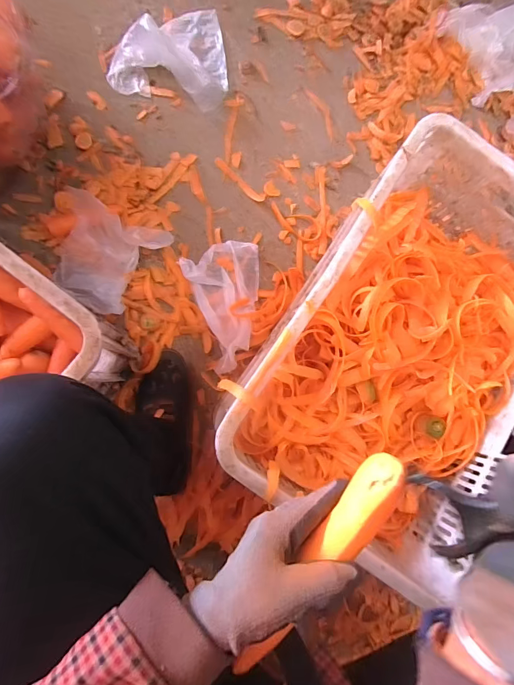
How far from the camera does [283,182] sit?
0.726 metres

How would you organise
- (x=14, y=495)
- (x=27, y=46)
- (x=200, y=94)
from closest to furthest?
(x=14, y=495) < (x=27, y=46) < (x=200, y=94)

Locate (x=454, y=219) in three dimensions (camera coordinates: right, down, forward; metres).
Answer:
(0.319, -0.199, 0.598)

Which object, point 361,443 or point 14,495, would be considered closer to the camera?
point 14,495

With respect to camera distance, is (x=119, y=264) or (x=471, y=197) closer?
(x=471, y=197)

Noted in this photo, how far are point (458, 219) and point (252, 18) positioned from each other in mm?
591

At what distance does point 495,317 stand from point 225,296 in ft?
1.433

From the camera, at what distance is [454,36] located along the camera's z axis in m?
0.770

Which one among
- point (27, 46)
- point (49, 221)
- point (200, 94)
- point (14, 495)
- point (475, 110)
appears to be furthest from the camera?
point (475, 110)

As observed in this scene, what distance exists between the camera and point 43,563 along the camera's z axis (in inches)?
10.54

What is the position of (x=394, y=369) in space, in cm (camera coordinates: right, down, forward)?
(18.9, 3.7, 50.9)

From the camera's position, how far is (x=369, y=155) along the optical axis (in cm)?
75.1

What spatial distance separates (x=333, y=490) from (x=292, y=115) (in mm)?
723

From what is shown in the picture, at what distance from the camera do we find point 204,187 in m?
0.702

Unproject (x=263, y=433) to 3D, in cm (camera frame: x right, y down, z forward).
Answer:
(0.9, 12.5, 50.8)

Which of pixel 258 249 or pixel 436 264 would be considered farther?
pixel 258 249

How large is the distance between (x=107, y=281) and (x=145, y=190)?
0.190 metres

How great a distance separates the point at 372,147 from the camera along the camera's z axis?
29.66 inches

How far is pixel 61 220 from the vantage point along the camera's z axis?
24.79 inches

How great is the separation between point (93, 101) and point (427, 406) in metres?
0.790

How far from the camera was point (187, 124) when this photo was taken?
0.708m

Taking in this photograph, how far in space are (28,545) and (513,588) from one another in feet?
1.044

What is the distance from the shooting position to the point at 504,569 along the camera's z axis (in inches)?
9.02
